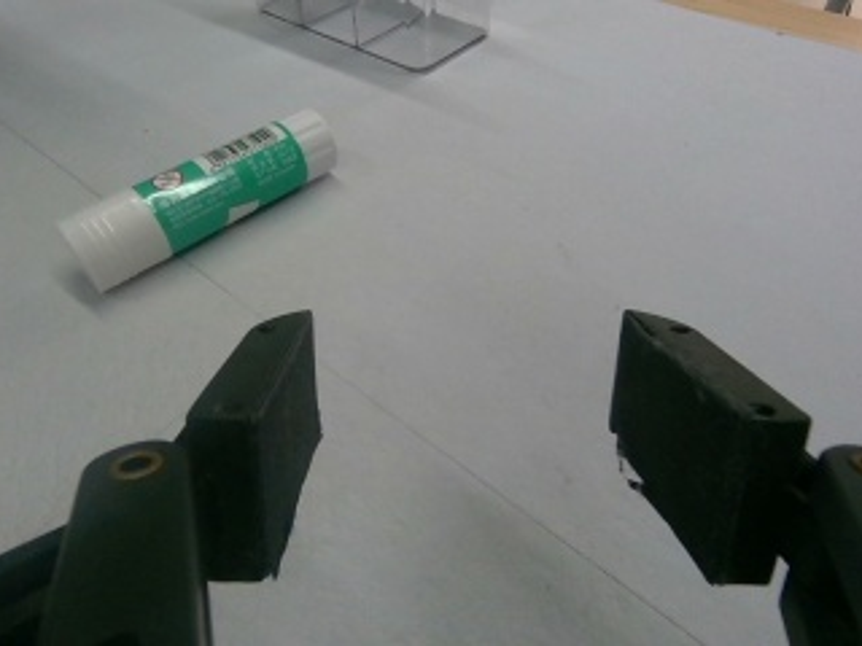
1. Next: overall length of the glue stick. (in metres) Round it. Answer in JSON.
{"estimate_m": 0.09}
2. Is the glue stick more than 0.04 m wide, edge to edge? Answer in JSON.
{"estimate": false}
